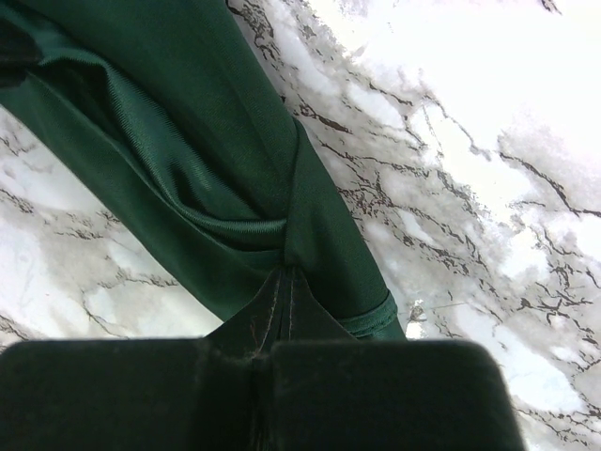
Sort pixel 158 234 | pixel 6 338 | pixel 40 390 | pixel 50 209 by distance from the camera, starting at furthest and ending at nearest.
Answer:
pixel 6 338 > pixel 50 209 > pixel 158 234 > pixel 40 390

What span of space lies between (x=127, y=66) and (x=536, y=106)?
146mm

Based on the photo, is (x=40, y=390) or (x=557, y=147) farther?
(x=557, y=147)

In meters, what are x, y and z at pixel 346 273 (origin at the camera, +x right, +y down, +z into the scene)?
(0.016, 0.017, 0.137)

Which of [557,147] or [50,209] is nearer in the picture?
[557,147]

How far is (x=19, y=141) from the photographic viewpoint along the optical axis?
0.16 m

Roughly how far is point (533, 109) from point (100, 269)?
19.4 centimetres

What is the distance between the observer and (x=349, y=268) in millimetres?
136

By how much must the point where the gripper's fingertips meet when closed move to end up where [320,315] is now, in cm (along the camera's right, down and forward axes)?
(1.1, 0.3, -5.5)

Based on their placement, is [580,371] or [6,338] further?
[6,338]

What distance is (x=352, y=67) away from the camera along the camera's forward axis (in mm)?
129

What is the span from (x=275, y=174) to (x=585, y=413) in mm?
171

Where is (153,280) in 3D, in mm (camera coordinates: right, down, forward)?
(-71, 25, 175)

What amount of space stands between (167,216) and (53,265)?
0.08 m

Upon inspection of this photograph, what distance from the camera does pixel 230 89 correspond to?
0.427 ft

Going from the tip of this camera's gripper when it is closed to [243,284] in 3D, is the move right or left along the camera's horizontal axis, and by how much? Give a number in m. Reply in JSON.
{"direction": "left", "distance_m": 0.019}

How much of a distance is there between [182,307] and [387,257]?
10.0 centimetres

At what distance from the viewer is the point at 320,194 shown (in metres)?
0.13

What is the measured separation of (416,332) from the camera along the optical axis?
161mm

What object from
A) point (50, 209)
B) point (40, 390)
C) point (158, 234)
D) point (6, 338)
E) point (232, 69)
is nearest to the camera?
point (40, 390)

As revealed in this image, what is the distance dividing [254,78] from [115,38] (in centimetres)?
5.3

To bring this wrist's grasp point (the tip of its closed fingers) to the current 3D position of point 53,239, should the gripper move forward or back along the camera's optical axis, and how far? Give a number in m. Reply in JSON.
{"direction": "forward", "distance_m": 0.027}

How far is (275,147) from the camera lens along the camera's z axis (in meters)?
0.13

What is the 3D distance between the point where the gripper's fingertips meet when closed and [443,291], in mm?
65

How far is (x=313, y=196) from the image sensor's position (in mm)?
132

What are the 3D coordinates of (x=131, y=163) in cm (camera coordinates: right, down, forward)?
(-6.4, -2.4, 13.8)

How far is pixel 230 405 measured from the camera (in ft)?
0.16
